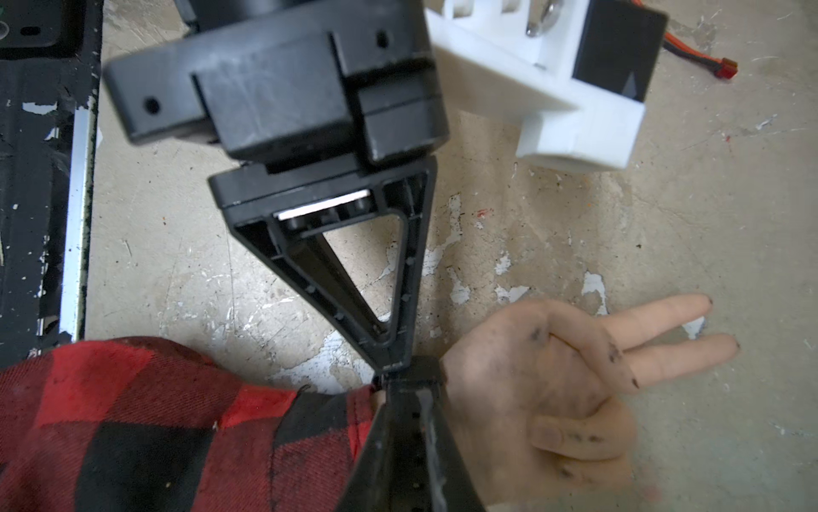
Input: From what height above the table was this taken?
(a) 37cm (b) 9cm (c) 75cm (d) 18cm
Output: (d)
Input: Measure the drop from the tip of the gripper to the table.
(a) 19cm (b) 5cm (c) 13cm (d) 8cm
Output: (d)
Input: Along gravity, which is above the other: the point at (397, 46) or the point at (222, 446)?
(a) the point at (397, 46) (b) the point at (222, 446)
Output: (a)
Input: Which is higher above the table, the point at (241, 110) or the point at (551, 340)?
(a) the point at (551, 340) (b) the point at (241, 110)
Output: (b)
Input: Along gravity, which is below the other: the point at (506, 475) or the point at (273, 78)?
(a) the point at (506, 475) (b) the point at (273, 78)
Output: (a)
